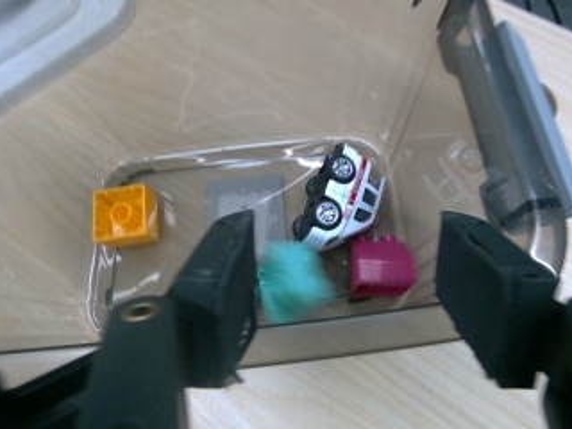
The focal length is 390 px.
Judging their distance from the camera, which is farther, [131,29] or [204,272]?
[131,29]

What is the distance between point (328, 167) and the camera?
0.702 ft

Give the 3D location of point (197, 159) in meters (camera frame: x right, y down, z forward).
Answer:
(-0.061, -0.038, 0.275)

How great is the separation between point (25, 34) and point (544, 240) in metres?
0.389

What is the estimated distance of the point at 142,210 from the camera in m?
0.241

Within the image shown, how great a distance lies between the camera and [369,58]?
29.6 centimetres

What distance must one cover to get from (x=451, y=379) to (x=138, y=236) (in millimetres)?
198

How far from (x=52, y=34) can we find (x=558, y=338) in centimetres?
38.6

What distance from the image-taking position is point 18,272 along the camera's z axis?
25.9 cm

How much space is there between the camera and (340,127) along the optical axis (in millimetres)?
275

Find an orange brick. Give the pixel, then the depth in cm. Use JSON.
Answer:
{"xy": [126, 215], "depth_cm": 24.2}

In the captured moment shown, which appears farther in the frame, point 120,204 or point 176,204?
point 176,204

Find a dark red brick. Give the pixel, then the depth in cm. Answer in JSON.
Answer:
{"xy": [379, 265], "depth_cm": 20.0}

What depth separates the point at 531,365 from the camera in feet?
0.232

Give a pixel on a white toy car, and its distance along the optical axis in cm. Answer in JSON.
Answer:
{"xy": [342, 195], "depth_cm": 21.0}

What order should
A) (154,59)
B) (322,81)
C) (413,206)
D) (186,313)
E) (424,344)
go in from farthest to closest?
(154,59), (322,81), (413,206), (424,344), (186,313)

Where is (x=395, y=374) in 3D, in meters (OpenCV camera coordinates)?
(0.062, 0.090, 0.215)

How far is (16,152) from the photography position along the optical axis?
29.3 cm

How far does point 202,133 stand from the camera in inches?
11.18

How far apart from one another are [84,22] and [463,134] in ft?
1.036
